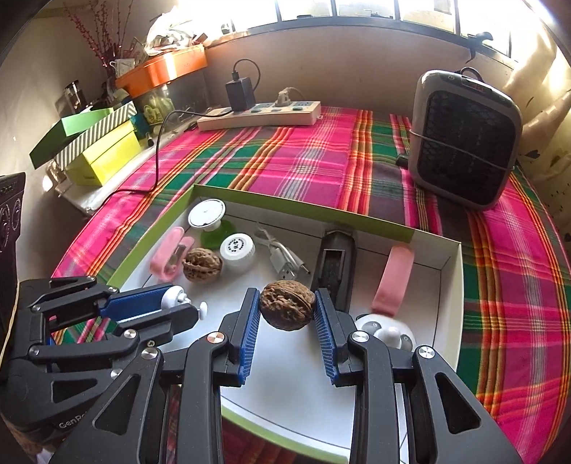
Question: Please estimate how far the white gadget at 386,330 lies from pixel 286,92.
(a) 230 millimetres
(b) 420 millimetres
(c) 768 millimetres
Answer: (b)

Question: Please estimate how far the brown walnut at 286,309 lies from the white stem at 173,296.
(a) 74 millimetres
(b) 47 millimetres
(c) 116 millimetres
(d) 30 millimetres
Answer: (a)

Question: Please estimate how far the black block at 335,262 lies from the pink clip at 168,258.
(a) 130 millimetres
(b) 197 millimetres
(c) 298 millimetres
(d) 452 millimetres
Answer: (a)

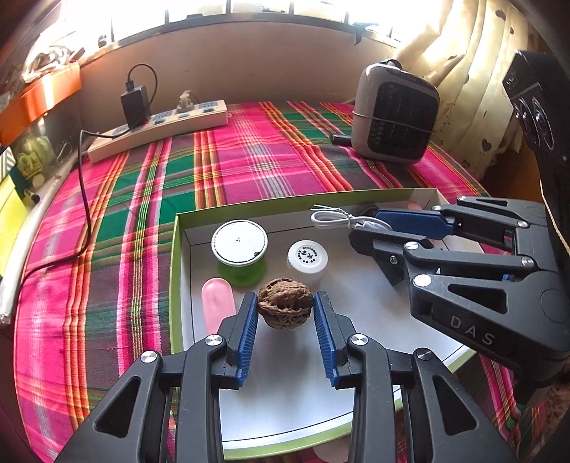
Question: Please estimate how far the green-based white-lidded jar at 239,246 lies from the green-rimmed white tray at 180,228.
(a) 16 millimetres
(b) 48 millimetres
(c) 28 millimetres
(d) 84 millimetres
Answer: (b)

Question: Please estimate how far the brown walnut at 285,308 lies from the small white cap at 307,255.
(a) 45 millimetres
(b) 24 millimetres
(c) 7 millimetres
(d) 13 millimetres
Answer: (a)

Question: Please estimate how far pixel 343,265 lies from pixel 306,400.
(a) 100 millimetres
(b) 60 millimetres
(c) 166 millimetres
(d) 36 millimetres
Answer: (a)

